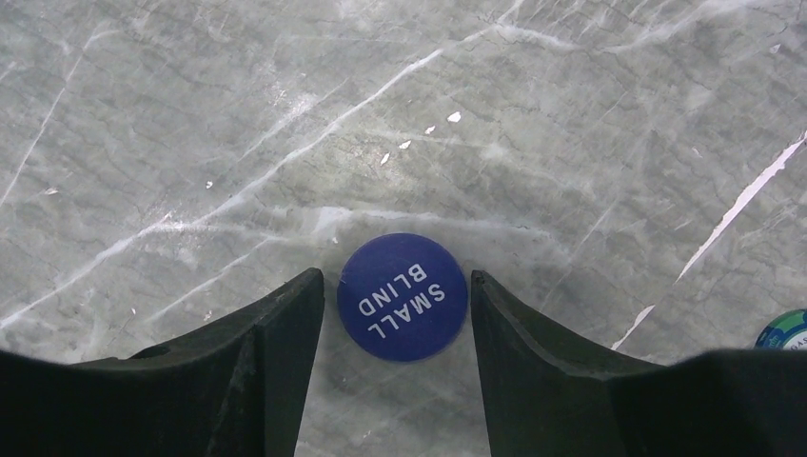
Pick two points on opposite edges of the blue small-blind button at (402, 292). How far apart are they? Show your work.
True span ≈ 4.7 cm
Endpoints: (402, 232), (402, 361)
Apparent span = 361 − 232 = 129 px
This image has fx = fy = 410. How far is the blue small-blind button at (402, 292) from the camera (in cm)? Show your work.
Distance = focal length × true span ÷ apparent span = 410 × 4.7 ÷ 129 = 14.9 cm
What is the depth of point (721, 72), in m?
0.147
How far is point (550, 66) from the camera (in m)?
0.149
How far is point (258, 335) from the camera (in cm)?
8.7
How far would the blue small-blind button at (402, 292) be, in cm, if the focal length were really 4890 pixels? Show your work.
Distance = focal length × true span ÷ apparent span = 4890 × 4.7 ÷ 129 = 178.2 cm
